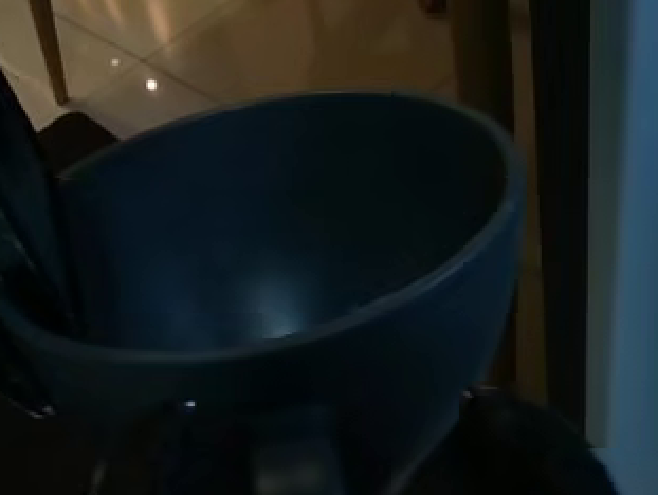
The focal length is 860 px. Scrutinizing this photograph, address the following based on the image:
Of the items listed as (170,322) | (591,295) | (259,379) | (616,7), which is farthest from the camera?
(591,295)

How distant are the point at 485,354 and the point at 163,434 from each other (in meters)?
0.051

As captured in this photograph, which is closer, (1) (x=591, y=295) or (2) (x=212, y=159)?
(2) (x=212, y=159)

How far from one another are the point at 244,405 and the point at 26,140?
7.2cm

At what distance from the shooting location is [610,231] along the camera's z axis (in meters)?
0.307

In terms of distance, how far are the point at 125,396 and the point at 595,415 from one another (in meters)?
0.314

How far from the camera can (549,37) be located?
26.3 centimetres

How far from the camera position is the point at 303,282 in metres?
0.187

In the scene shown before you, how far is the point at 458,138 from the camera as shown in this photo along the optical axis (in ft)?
0.527

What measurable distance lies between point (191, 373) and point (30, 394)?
0.048 meters

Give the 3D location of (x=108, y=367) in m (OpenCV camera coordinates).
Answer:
(-0.028, 0.015, 0.107)

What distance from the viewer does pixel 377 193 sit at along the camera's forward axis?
0.587ft

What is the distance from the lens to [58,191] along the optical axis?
0.165 meters

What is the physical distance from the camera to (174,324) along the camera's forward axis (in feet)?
0.578

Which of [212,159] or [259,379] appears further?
[212,159]

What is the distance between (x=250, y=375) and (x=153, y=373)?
12 mm

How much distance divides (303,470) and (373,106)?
101 mm

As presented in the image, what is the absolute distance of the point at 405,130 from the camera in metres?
0.172

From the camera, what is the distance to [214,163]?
0.183 meters

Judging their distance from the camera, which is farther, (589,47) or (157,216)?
(589,47)

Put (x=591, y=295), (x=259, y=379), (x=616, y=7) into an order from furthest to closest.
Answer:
1. (x=591, y=295)
2. (x=616, y=7)
3. (x=259, y=379)

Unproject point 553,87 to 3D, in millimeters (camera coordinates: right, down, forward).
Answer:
(70, -50, 275)

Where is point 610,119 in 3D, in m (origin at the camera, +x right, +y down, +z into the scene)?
(0.086, -0.040, 0.273)
